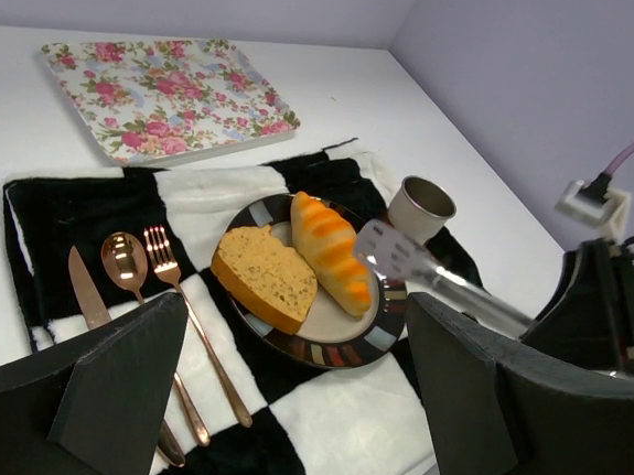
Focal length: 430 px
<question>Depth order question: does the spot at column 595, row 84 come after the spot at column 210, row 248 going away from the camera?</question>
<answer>yes</answer>
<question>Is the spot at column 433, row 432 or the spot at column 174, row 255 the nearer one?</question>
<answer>the spot at column 433, row 432</answer>
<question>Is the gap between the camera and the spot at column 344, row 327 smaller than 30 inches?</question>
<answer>yes</answer>
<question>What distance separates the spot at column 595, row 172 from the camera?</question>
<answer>29.4 inches</answer>
